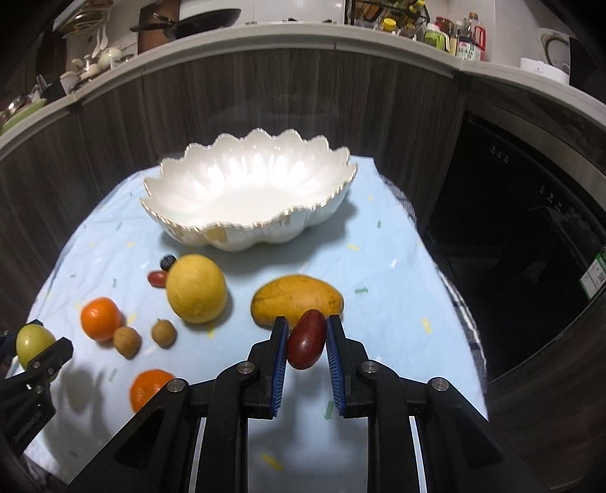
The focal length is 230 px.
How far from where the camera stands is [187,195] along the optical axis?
1.023ft

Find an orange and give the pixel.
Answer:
(100, 318)

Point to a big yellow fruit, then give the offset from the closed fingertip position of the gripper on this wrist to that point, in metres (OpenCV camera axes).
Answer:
(196, 288), offset (-0.084, -0.016, 0.034)

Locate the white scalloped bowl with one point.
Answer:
(249, 235)

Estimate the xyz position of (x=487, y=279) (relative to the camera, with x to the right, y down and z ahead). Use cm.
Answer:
(46.1, 4.5, 46.2)

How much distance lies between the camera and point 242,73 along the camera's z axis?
18.45 inches

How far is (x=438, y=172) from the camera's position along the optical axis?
2.151ft

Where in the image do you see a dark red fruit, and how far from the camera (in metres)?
(307, 338), 0.101 metres

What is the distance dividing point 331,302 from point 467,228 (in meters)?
0.594

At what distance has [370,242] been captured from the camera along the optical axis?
26.4cm

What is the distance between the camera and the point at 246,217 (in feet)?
0.956

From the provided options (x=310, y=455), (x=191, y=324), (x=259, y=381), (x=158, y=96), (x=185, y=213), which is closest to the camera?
(x=259, y=381)

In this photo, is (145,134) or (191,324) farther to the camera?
(145,134)

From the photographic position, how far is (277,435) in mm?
127

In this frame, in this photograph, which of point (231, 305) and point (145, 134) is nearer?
point (231, 305)

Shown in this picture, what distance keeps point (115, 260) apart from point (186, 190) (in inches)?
5.99

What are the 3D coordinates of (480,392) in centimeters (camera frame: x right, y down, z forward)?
(15.3, 11.5, 13.7)

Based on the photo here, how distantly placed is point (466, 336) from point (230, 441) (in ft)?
0.720

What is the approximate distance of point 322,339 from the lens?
0.346ft

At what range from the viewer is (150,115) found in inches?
20.51

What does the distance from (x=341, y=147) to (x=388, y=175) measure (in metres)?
0.183

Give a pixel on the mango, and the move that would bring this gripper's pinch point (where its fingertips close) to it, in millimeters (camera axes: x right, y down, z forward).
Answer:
[297,299], offset (-7, -8, 44)

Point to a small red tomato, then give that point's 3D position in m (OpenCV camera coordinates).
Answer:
(157, 278), at (-0.156, 0.017, 0.209)
